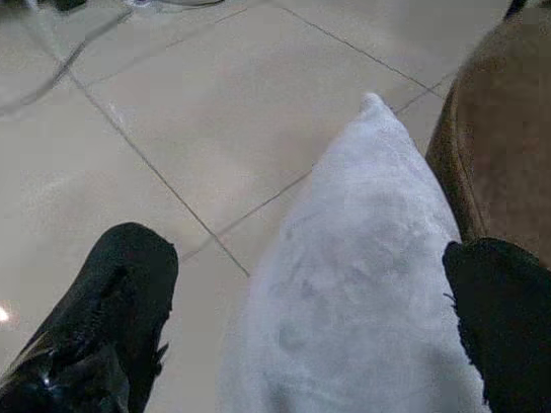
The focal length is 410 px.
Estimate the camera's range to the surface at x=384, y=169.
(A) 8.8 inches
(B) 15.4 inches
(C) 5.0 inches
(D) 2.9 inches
A

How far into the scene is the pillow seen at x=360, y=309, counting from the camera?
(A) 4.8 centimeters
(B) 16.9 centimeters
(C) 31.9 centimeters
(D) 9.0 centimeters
B

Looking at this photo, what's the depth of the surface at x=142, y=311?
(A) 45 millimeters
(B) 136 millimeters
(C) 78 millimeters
C

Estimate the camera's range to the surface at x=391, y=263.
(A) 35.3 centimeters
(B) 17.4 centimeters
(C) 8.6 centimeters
B

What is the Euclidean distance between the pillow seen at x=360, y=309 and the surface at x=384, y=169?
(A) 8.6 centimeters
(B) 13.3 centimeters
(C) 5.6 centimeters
A

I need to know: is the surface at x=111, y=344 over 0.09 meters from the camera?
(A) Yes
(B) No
B

